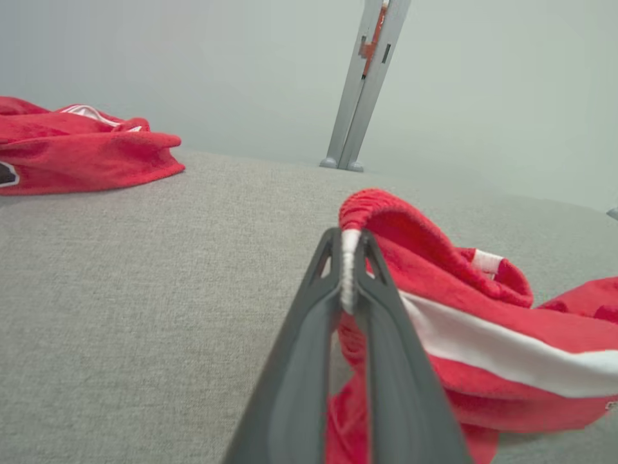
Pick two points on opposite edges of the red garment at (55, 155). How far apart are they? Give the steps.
True size ≈ 7.0 cm
Edges: (55, 111), (55, 193)
Apparent size = 193 - 111 = 82 px
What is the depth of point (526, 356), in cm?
11.2
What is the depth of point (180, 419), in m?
0.160
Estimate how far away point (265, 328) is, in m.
0.209
